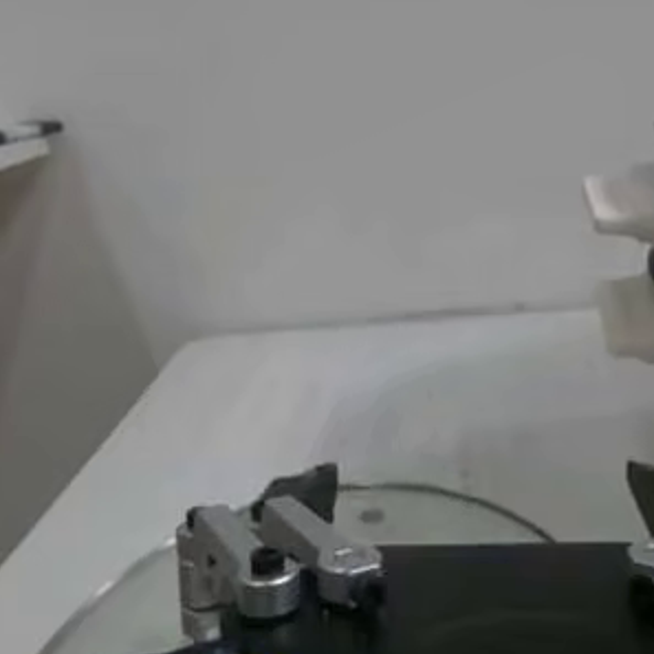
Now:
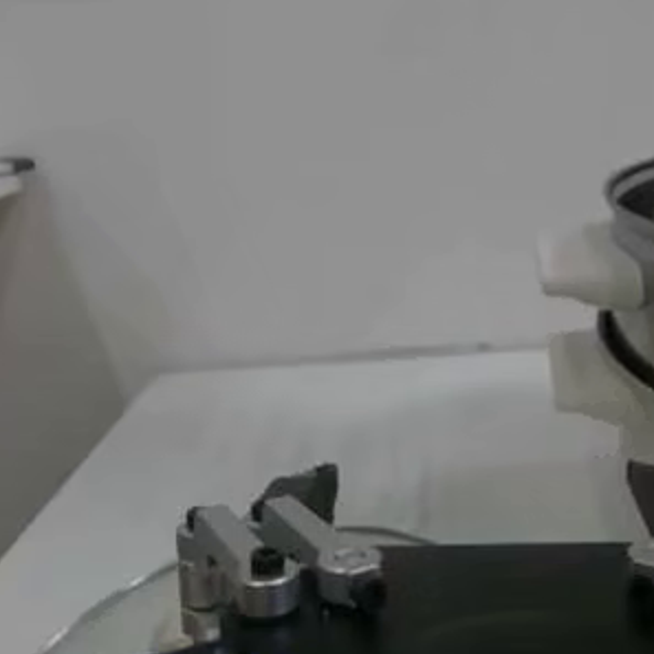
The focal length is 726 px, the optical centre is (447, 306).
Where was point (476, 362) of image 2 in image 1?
[511, 322]
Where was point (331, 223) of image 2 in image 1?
[362, 182]
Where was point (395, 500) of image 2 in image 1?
[436, 459]
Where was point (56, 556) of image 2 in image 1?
[95, 513]
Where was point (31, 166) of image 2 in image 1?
[60, 128]
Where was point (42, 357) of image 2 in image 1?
[76, 323]
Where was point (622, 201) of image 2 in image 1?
out of view
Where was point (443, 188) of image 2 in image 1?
[476, 143]
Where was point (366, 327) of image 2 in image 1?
[399, 288]
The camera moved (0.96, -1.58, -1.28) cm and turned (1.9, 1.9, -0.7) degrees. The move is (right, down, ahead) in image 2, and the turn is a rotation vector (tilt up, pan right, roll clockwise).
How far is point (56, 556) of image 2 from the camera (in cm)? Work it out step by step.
In image 1: (95, 513)
Lens distortion: small
Without the rotation = (95, 513) rotated by (-1.9, -1.9, 0.7) degrees = (58, 538)
Disparity in y = 538 − 556 = -18 px
Pixels from centre = 538 − 306 = 232 px
Depth = (focal length × move down − pixels from centre × move ahead) / disparity = (726 × (-1.58) − 232 × (-1.28)) / (-18) = (-1147.08 − (-296.96)) / (-18) = -850.12 / (-18) = 47.2 cm
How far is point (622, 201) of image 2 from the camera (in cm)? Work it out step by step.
In image 1: out of view, so can't triangulate
Estimated depth ≈ 38.3 cm
